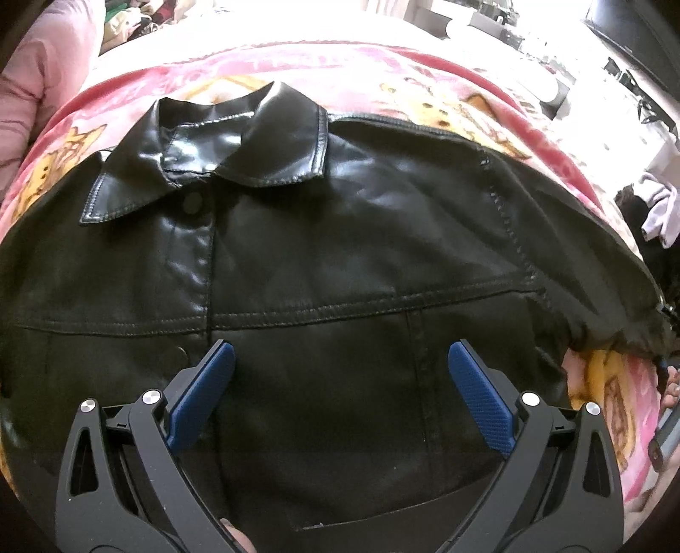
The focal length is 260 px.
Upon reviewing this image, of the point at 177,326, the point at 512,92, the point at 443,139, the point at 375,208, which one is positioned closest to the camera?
the point at 177,326

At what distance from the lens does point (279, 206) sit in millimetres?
153

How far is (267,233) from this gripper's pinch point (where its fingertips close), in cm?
7.1

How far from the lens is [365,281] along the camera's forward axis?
137 mm

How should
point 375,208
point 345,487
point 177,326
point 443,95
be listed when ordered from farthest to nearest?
point 443,95, point 375,208, point 177,326, point 345,487

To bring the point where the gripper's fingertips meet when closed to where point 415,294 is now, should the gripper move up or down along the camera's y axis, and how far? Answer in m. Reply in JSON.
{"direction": "up", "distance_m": 0.023}

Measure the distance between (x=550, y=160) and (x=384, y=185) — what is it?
30.2 centimetres

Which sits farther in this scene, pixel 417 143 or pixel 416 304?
pixel 417 143

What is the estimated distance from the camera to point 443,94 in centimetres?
30.3

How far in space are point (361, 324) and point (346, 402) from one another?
0.128ft

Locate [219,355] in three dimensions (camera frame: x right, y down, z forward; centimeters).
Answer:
(-5.0, 3.5, 9.7)

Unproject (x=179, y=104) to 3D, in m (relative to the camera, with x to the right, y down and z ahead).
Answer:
(-0.159, -0.167, 0.185)

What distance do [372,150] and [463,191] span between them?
7.4 centimetres

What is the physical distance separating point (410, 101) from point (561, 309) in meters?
0.282

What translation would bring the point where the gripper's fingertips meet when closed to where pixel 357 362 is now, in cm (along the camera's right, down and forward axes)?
(0.9, 0.8, -1.1)

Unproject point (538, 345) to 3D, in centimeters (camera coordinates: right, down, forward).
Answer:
(11.7, 4.3, 11.7)

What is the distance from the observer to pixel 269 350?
0.118 metres

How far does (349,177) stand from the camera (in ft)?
0.543

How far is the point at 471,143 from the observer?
0.184m

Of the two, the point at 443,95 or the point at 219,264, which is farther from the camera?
the point at 443,95

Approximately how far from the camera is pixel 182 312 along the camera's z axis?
0.118 meters

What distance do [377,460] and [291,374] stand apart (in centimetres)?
5.9

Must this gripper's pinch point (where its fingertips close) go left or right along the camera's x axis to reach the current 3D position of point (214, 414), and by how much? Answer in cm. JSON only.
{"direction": "left", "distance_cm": 5.8}

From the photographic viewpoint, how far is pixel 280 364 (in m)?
0.116

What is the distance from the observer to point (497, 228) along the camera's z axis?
0.509 ft

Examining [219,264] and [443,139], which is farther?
[443,139]

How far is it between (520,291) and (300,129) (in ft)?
0.603
